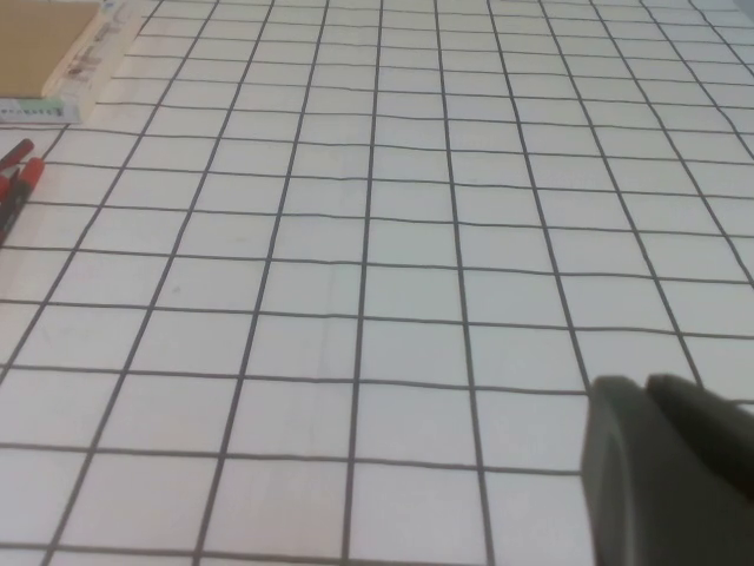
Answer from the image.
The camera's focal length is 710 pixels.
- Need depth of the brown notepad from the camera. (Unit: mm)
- 492 mm
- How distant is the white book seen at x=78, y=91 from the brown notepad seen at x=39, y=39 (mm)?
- 72 mm
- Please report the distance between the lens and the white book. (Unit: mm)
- 456 mm
